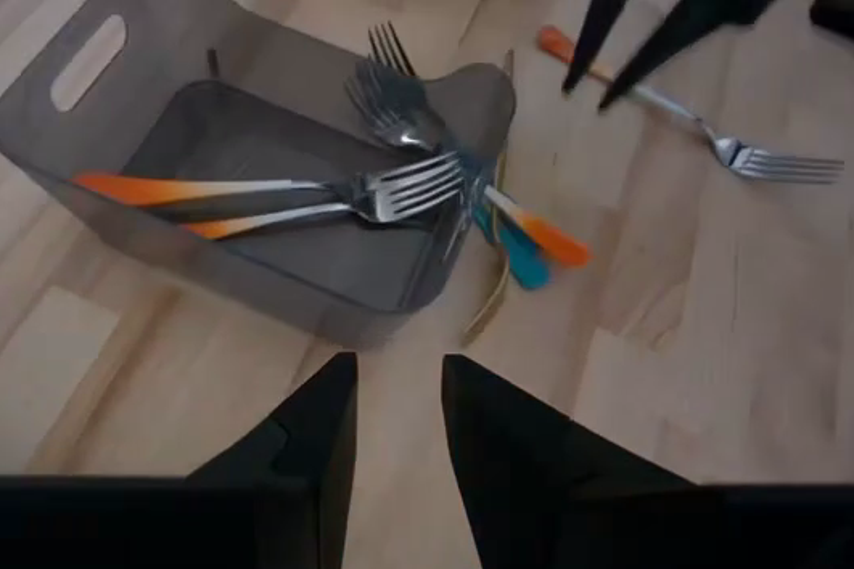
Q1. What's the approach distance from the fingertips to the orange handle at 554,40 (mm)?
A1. 307 millimeters

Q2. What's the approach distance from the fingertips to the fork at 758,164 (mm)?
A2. 260 millimeters

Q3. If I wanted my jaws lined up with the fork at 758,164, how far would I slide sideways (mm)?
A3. 258 millimeters right

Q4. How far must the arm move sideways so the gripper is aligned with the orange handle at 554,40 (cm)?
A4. 12.6 centimeters right

